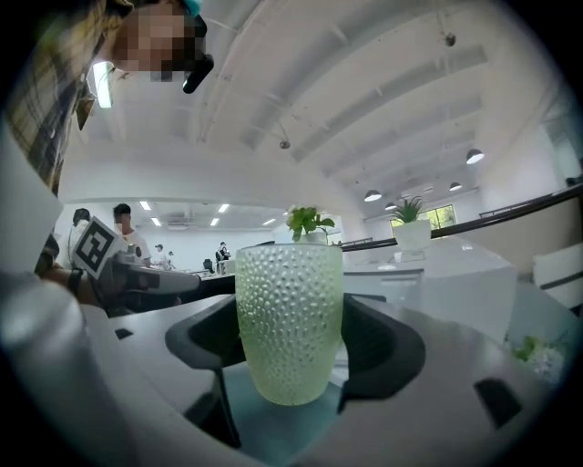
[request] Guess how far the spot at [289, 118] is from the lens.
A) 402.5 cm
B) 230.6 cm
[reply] B
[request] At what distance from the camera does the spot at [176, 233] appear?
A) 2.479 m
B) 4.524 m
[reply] B
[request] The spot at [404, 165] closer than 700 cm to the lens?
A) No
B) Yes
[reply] B
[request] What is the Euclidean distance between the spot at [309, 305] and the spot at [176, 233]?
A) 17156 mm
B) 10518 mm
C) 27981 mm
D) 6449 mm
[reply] D
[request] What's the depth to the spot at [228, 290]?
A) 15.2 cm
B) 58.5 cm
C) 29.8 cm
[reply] C
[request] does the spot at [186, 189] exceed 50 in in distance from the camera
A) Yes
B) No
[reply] A
